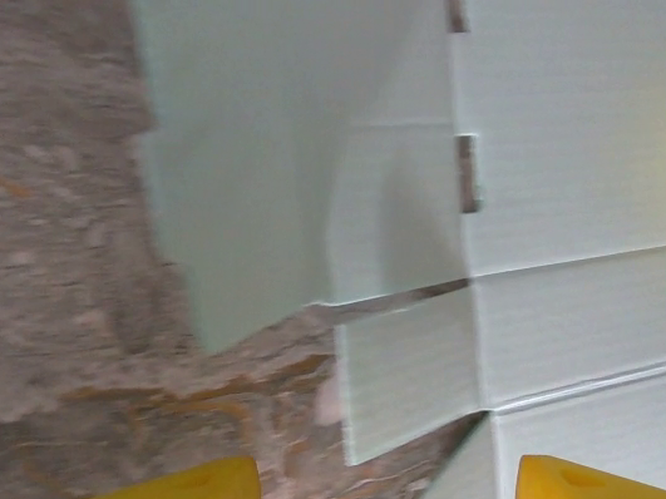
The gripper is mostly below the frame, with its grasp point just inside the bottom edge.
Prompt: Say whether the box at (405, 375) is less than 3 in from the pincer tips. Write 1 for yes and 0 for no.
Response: 1

